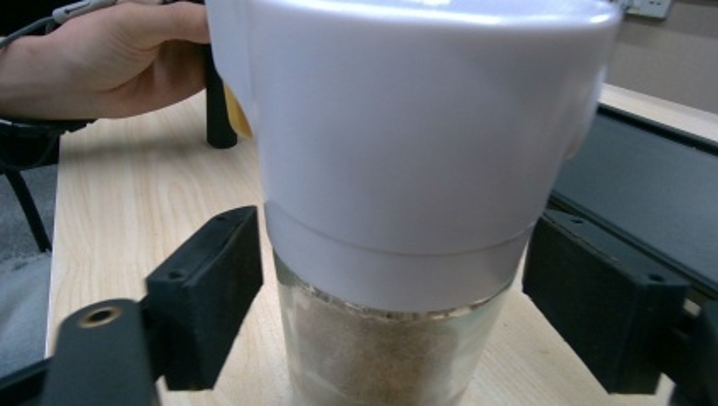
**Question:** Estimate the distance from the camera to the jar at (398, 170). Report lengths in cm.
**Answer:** Roughly 5.4 centimeters.

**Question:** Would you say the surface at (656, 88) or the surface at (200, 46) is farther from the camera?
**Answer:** The surface at (656, 88).

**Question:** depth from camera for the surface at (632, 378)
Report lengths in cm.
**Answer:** Roughly 7.0 centimeters.

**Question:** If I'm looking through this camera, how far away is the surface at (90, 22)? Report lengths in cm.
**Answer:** Roughly 24.5 centimeters.

